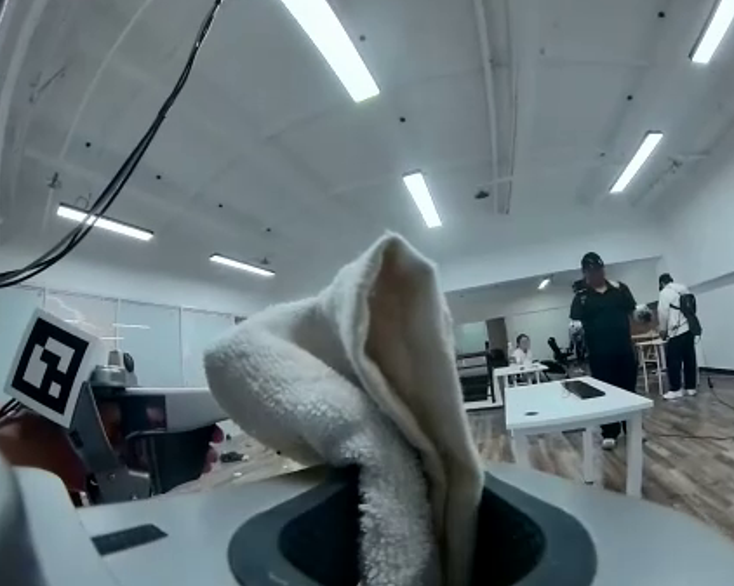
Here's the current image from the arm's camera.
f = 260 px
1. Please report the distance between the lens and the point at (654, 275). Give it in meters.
3.148 meters
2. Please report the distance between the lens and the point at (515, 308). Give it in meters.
5.453 meters
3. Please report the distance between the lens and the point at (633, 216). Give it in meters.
3.135 meters
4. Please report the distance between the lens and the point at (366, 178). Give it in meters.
3.722 meters
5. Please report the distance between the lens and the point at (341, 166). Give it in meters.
3.483 meters
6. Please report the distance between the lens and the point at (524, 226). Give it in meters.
4.089 meters
